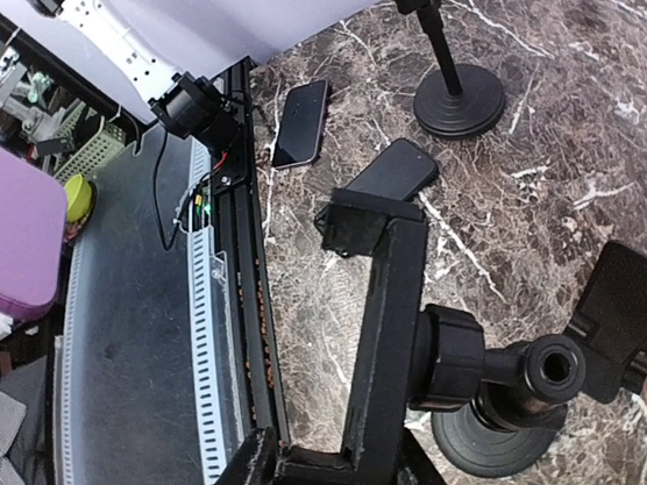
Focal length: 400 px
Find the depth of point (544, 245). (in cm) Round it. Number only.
33
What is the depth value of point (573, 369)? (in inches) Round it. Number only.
5
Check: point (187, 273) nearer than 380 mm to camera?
No
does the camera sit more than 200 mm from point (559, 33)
Yes
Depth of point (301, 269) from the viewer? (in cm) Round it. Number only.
45
